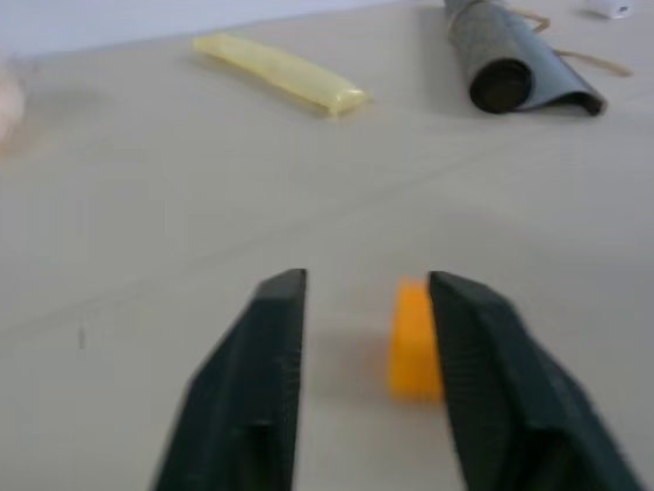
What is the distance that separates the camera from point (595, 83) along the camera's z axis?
39.8cm

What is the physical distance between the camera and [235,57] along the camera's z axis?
0.457m

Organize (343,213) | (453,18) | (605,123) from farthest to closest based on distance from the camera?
(453,18) → (605,123) → (343,213)

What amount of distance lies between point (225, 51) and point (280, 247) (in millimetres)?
312

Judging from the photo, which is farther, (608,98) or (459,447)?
(608,98)

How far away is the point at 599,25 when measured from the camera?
0.529 meters

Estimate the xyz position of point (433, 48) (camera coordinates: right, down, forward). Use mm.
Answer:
(111, -205, 476)

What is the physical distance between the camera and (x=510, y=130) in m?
0.333

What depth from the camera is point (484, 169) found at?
0.294m

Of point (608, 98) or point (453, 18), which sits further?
point (453, 18)

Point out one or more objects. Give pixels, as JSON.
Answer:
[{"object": "yellow-orange cube", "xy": [414, 340]}]

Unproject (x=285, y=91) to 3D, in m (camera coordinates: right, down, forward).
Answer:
(-0.036, -0.133, 0.400)

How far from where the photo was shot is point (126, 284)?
0.220m

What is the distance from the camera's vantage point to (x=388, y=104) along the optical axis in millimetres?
373

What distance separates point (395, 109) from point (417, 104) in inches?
0.83

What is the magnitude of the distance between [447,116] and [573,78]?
10.7 cm

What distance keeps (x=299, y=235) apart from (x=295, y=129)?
0.422 feet

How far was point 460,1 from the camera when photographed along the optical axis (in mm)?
509
